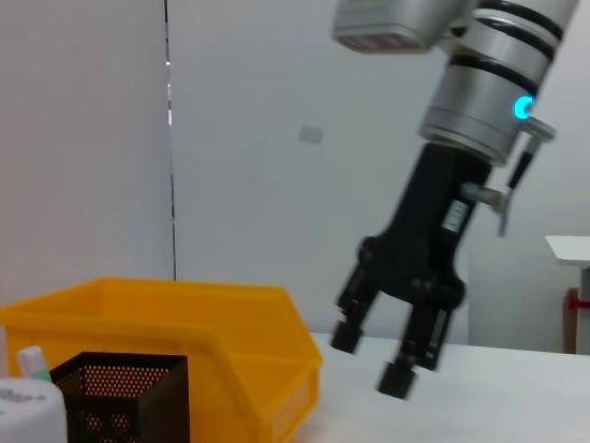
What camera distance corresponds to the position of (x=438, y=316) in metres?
0.401

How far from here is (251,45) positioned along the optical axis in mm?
852

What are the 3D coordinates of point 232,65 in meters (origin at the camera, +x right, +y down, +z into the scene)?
(-0.082, -0.203, 0.861)

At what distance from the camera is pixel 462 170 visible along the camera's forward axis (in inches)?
15.40

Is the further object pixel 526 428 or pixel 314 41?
pixel 314 41

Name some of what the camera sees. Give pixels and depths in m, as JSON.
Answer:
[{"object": "trash can", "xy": [174, 329], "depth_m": 0.431}]

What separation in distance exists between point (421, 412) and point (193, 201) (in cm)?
44.3

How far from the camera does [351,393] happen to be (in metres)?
0.638

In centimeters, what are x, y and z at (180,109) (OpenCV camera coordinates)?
(-15.4, -15.0, 88.4)

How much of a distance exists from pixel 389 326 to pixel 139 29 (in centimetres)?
48.7

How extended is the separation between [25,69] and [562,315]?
222.7 centimetres

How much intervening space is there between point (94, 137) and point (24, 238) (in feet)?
0.502

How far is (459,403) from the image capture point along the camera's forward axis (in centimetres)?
60.9

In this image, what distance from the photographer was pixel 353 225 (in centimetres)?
83.9

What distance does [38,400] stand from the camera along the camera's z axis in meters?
0.140

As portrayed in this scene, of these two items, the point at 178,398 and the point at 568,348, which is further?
the point at 568,348

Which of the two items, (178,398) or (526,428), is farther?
(526,428)

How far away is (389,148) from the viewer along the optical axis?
81.8 centimetres
